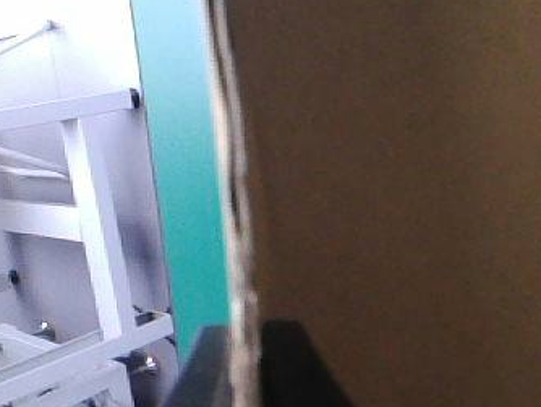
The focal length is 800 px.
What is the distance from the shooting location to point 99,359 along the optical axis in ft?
6.570

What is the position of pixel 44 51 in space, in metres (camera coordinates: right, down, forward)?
(-0.632, -0.427, 2.213)

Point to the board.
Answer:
[491, 148]

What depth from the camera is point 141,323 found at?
2074 millimetres

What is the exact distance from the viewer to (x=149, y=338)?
6.667 feet

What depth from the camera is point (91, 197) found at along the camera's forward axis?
6.395 feet

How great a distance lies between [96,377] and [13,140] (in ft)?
2.608

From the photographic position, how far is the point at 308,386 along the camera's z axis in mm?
97

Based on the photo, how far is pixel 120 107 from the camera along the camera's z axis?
6.450 feet

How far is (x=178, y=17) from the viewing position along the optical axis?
0.432 metres

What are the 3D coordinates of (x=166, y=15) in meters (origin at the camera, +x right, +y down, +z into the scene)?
(-0.058, -0.105, 0.440)

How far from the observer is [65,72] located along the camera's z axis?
7.051 ft
